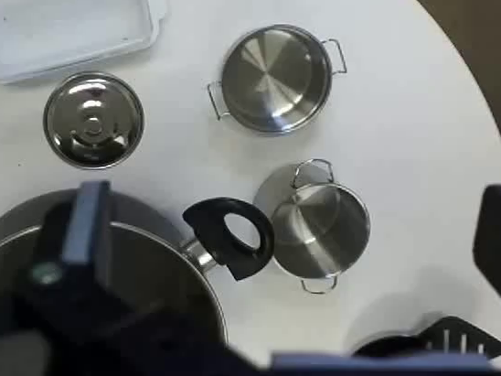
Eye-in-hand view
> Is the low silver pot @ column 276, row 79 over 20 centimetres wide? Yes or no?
No
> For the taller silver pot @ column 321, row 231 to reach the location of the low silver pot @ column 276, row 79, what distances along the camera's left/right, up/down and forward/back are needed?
4.5 centimetres left; 14.0 centimetres up; 1.9 centimetres back
